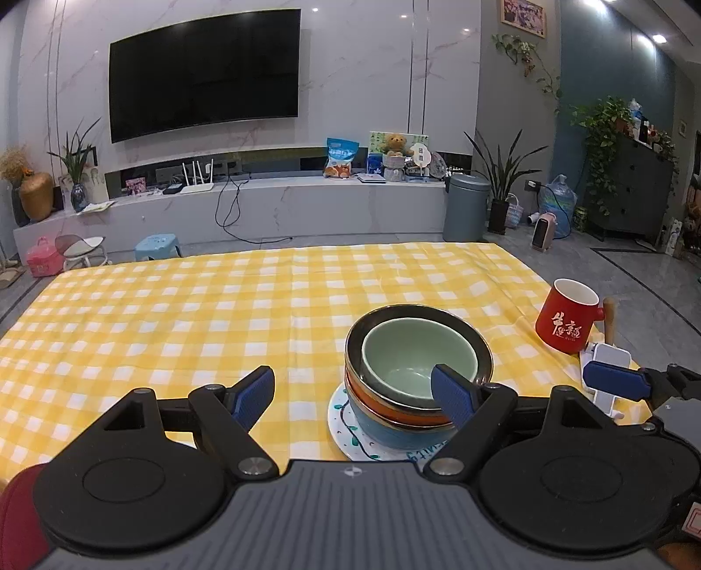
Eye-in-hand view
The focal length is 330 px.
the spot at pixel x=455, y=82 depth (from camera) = 67.3 in.
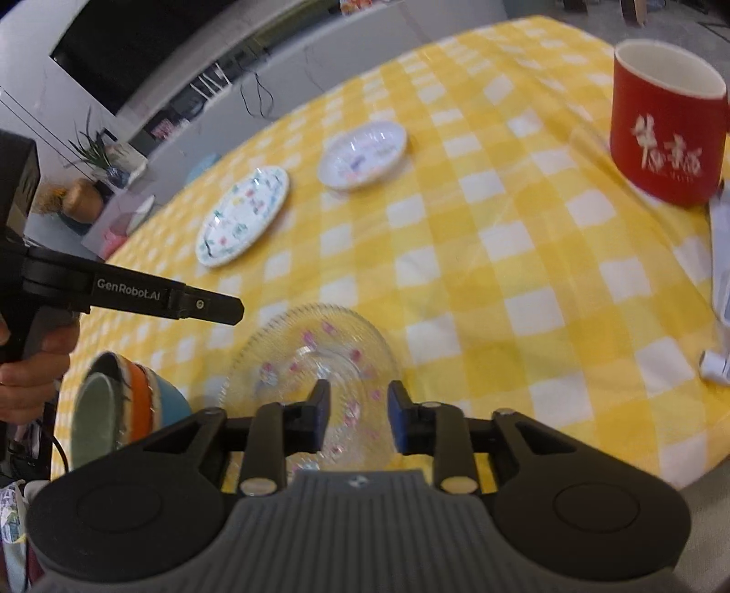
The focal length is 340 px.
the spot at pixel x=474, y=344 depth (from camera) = 7.4 in.
